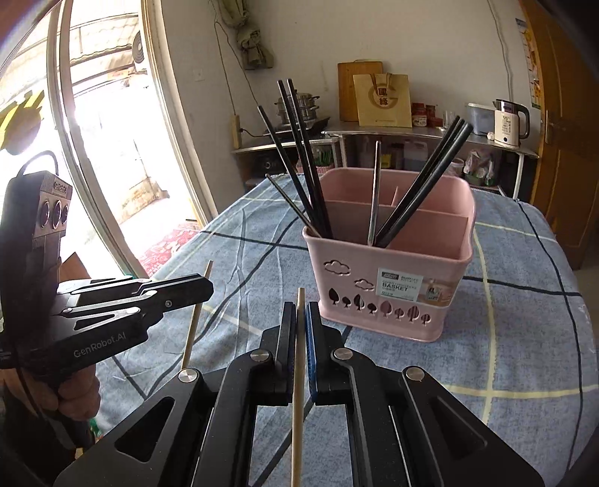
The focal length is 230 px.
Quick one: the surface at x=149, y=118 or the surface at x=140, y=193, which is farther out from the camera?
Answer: the surface at x=140, y=193
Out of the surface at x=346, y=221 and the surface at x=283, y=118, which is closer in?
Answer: the surface at x=346, y=221
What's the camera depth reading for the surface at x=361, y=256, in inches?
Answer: 7.2 inches
